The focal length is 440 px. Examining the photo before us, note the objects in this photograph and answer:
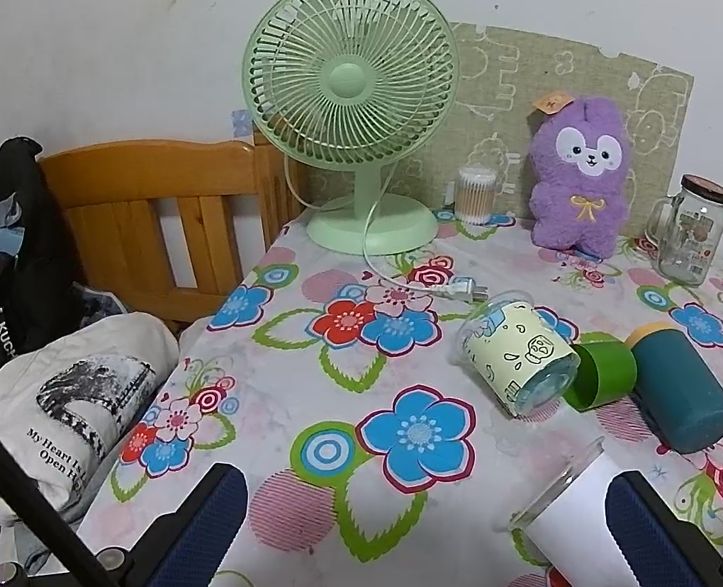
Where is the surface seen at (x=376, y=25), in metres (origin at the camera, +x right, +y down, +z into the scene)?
(0.005, -0.260, 0.364)

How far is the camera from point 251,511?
0.250 meters

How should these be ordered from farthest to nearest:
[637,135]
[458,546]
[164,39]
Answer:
[164,39], [637,135], [458,546]

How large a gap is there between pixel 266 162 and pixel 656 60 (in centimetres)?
60.1

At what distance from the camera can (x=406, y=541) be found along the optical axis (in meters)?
0.230

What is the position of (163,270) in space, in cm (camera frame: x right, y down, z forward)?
(-39.9, -5.5, 81.3)

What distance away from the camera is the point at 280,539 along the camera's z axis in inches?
9.20

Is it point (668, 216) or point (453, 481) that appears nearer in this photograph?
point (453, 481)

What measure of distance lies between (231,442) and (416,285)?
262 mm

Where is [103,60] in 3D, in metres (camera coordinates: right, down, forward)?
(-0.485, -0.436, 0.614)

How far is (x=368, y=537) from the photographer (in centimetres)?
23.4

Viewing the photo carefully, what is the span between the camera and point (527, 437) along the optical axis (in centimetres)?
29.0

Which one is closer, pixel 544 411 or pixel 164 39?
pixel 544 411

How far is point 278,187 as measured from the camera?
0.656 meters

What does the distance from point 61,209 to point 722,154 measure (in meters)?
1.231

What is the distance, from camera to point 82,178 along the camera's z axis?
0.718 metres

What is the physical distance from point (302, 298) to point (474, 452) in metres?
0.247

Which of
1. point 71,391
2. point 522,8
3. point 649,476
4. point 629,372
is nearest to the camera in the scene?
point 649,476

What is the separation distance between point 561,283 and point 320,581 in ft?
1.358

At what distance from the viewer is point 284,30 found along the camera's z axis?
37.4cm

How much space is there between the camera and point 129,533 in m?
0.230

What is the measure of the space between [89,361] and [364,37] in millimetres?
512
